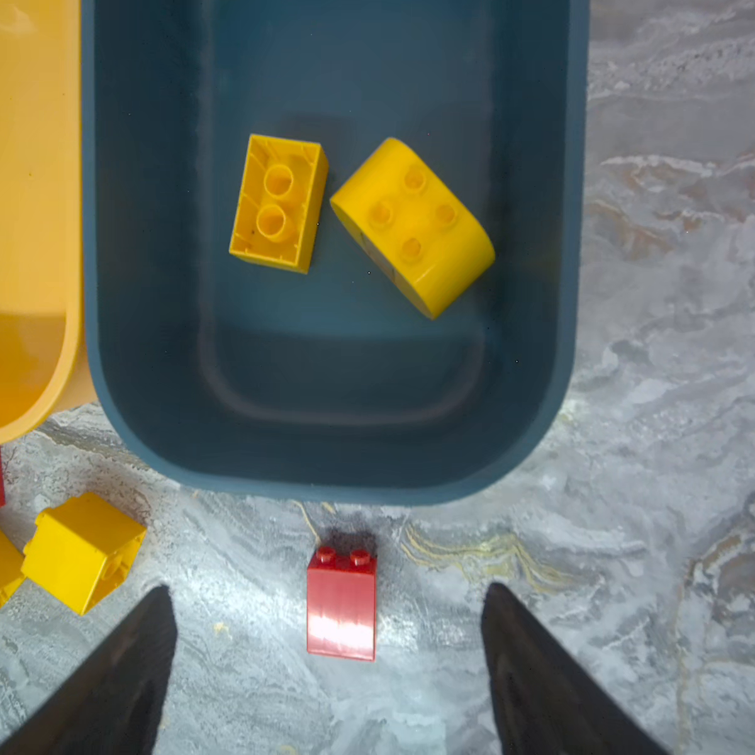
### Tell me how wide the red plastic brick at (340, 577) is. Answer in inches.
Probably around 1.2 inches.

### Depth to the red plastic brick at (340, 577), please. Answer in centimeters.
Depth: 19.3 centimeters.

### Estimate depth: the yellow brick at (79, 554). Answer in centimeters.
That's 19.9 centimeters.

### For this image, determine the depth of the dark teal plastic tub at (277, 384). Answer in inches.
8.1 inches or so.

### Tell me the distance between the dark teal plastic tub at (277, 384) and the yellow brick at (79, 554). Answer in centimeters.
It's about 11.9 centimeters.

